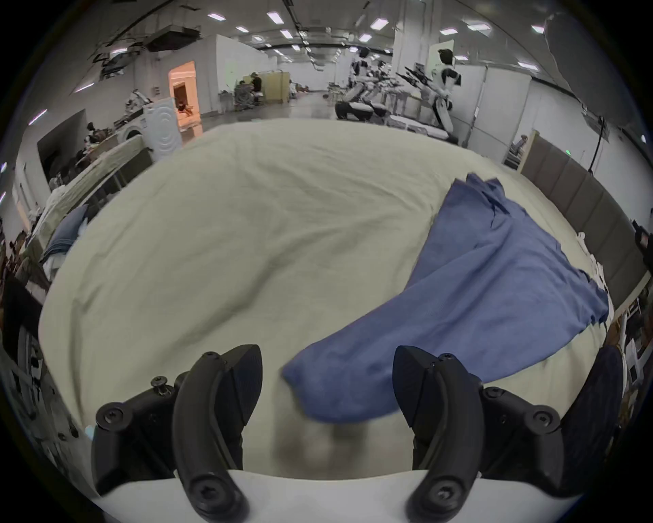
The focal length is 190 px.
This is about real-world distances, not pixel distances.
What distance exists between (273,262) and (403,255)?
13.7cm

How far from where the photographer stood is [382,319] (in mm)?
144

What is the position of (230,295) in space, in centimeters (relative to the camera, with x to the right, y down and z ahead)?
(-8.8, 3.0, 16.2)

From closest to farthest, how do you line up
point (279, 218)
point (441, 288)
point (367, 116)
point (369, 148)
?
1. point (441, 288)
2. point (279, 218)
3. point (369, 148)
4. point (367, 116)

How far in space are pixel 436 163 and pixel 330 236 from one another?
17.98 inches

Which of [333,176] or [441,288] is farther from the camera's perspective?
[333,176]

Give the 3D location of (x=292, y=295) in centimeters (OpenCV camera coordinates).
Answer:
(-3.0, 2.9, 16.6)

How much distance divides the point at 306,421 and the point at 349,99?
4154mm

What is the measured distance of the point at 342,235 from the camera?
21.7 centimetres

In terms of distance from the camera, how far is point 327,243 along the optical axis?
0.208 metres

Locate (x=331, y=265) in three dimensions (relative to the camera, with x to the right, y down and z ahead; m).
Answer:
(0.004, 0.003, 0.189)

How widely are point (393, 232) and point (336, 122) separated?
0.783m

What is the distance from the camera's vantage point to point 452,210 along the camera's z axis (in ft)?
0.824

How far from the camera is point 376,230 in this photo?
226mm

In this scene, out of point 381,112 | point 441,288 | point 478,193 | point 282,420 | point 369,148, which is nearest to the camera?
point 282,420

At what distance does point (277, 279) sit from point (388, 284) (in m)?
0.105

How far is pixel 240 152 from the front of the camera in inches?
16.27

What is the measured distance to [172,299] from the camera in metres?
0.152

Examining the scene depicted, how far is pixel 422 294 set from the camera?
165 millimetres

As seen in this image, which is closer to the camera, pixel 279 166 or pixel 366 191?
pixel 366 191

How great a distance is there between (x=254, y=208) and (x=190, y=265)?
0.114 meters

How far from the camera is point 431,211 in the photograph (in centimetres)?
26.4

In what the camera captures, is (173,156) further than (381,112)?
No
